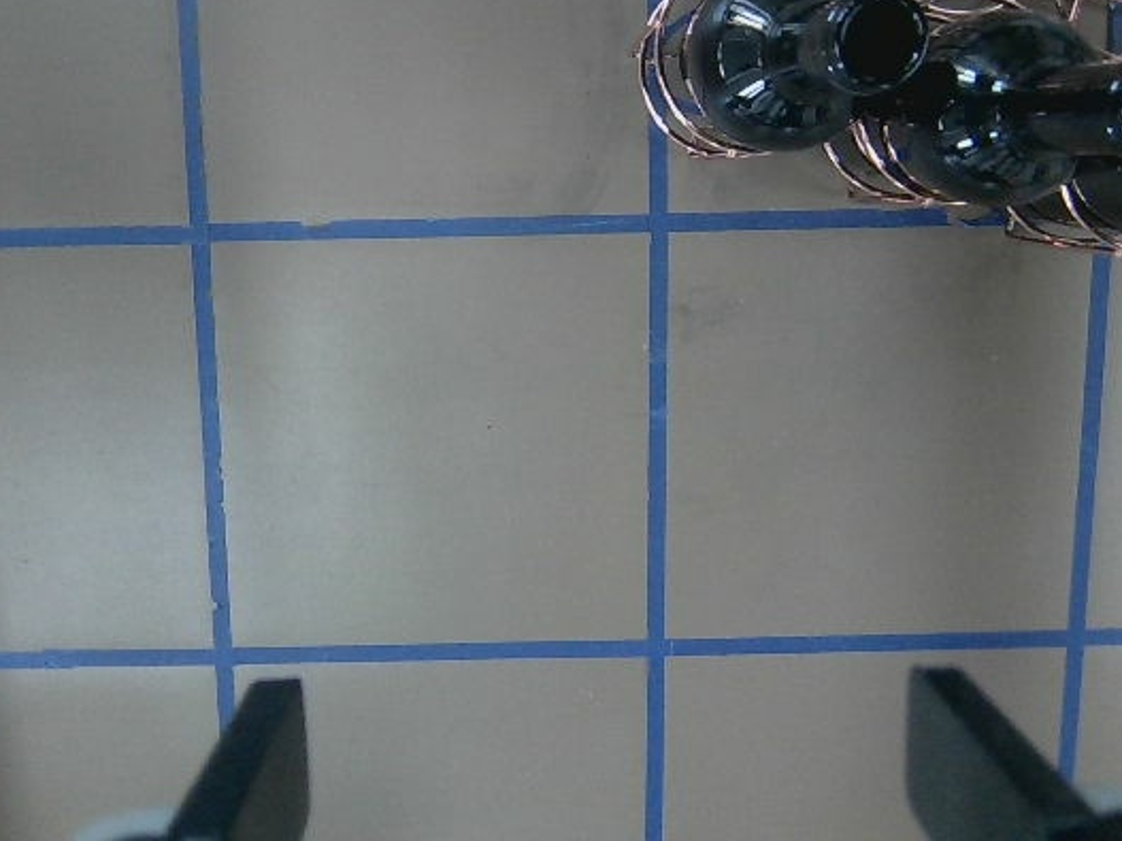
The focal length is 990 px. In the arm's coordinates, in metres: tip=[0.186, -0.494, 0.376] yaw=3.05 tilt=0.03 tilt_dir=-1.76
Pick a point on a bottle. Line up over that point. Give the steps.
Bottle: at (788, 41)
Spot straight below the gripper: (548, 383)
Error right in the image ≈ 0.078 m
Error up in the image ≈ 0.137 m
Image right, in the arm's axes = (cos(yaw), sin(yaw)) = (cos(3.05), sin(3.05)) = (-0.996, 0.091)
Image up, in the arm's axes = (-sin(yaw), cos(yaw)) = (-0.091, -0.996)
Move = error right * image right + error up * image up = 0.078 * (-0.996, 0.091) + 0.137 * (-0.091, -0.996) = (-0.090, -0.129) m
Target = tip + move = (0.186, -0.494) + (-0.090, -0.129) = (0.096, -0.623) m
Length of the move = sqrt((-0.090)^2 + (-0.129)^2) = 0.157 m
Lined up already (within 0.02 m)? 0.157 >= 0.02, so no
